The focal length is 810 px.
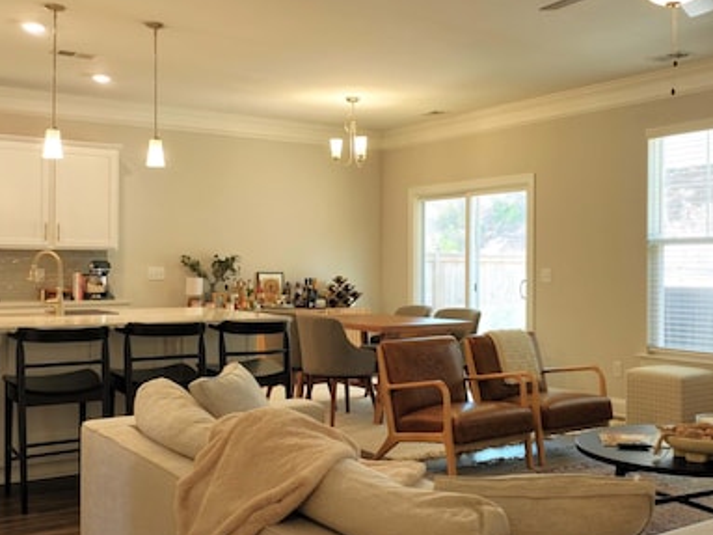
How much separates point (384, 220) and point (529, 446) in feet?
15.6

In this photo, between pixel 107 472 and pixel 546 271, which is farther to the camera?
pixel 546 271

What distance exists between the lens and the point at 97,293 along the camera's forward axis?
7354 millimetres

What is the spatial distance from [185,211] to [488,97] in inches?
123

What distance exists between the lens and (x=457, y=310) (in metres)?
7.33

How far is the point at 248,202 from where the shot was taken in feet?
27.7

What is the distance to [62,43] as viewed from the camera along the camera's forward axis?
5719 millimetres

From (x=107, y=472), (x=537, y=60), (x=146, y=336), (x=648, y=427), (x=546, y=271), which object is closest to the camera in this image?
(x=107, y=472)

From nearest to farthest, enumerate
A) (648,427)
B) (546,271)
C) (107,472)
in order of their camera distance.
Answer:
(107,472) < (648,427) < (546,271)

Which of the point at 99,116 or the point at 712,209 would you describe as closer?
the point at 712,209

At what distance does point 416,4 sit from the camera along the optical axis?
4.70 metres

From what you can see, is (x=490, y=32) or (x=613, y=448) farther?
(x=490, y=32)

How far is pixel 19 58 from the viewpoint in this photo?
6.12 meters

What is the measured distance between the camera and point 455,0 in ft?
15.1

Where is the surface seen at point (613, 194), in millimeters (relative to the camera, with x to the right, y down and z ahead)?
(2133, -602, 6640)

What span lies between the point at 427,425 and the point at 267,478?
2647 millimetres

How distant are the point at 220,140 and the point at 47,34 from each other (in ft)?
9.52

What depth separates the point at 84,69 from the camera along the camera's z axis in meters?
6.48

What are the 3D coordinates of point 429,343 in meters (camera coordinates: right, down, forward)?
(0.45, 0.47, 5.04)

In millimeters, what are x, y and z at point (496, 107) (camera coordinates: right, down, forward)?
(1331, -1522, 7665)

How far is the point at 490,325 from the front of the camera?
7981 mm

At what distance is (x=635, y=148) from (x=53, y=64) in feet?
15.0

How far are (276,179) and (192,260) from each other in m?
1.26
